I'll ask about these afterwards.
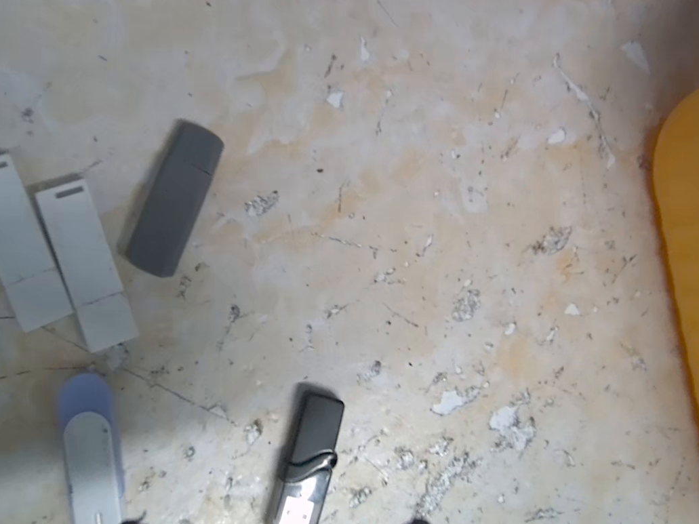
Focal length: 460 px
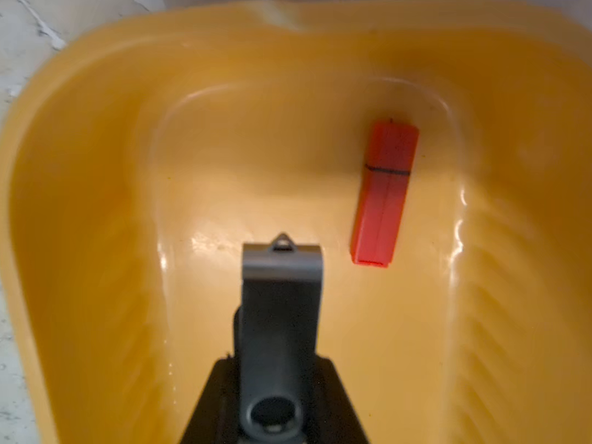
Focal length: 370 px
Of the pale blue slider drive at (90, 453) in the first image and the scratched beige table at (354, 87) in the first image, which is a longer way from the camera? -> The scratched beige table
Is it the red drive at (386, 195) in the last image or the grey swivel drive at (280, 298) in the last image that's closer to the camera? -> The grey swivel drive
